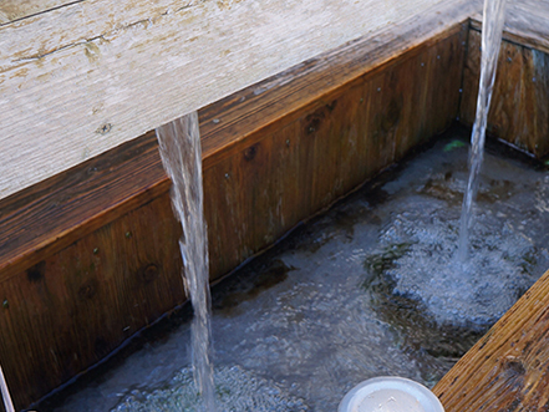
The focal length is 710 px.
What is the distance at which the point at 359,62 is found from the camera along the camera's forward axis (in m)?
2.67

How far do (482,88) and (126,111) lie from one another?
6.07 ft

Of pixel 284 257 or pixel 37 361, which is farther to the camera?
pixel 284 257

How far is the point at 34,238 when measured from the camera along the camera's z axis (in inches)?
75.4

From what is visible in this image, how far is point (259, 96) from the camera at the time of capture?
2465 millimetres

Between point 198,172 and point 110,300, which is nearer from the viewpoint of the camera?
point 198,172

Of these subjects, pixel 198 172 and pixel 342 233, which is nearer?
pixel 198 172

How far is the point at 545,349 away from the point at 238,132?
1.20 metres

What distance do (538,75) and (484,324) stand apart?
1139mm

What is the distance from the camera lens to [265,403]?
7.11 ft

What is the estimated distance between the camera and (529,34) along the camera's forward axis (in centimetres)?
290

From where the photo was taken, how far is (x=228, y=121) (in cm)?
234

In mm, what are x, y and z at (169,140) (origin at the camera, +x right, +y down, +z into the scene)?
(-258, -164, 1795)

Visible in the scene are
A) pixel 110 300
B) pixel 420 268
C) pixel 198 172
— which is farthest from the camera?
pixel 420 268

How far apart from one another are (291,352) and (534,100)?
1.56 metres

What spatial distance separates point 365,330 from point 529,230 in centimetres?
86

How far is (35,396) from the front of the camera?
2.15 metres

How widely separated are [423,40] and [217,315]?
1378 millimetres

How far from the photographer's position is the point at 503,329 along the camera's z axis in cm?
152

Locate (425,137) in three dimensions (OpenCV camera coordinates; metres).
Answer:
(0.69, -0.31, 3.19)

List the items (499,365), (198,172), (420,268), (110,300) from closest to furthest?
1. (499,365)
2. (198,172)
3. (110,300)
4. (420,268)

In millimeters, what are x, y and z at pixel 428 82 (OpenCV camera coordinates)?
(666, -531, 3016)

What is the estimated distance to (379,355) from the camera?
231 centimetres
